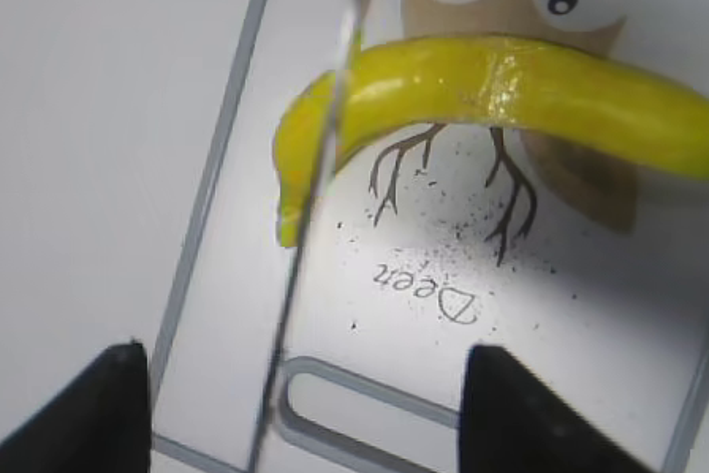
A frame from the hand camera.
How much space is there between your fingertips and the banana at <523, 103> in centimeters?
20.2 cm.
